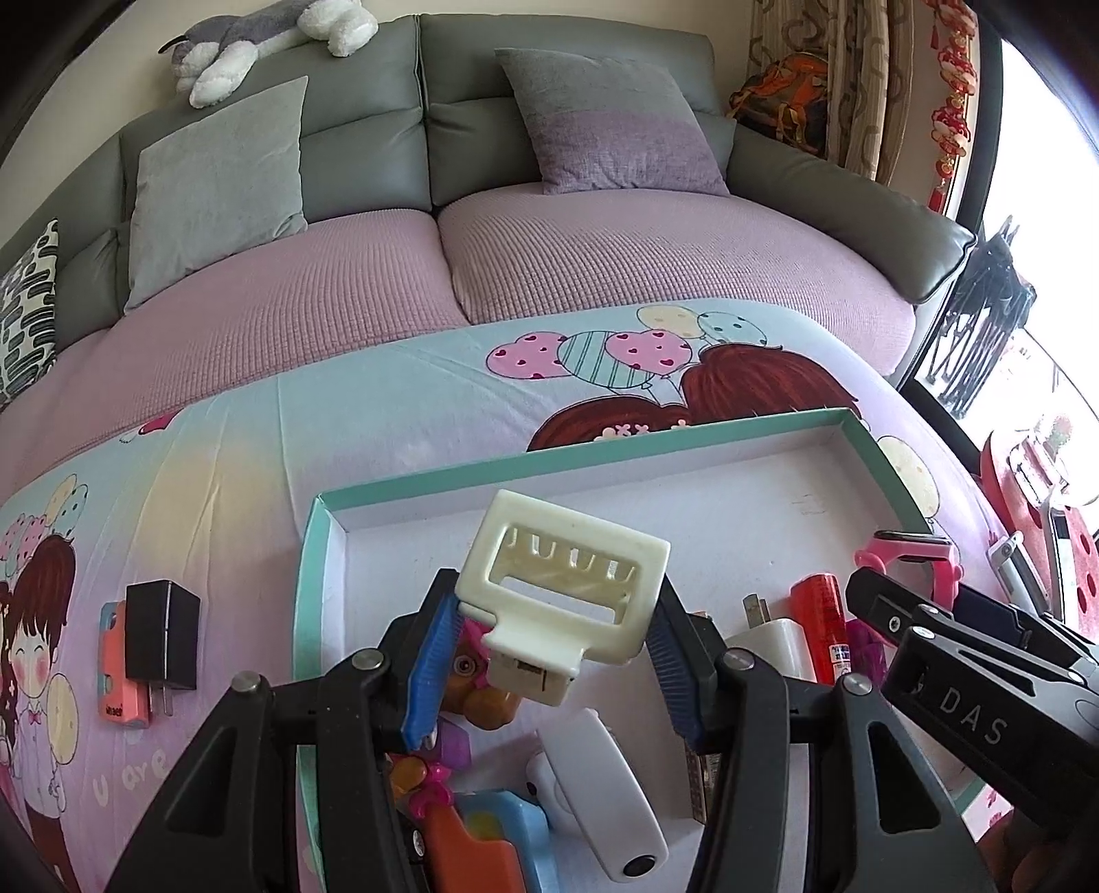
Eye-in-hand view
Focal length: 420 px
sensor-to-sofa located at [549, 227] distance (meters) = 0.46
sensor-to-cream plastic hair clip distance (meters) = 0.12
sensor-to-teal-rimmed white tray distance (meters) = 0.16
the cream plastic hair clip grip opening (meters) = 0.05
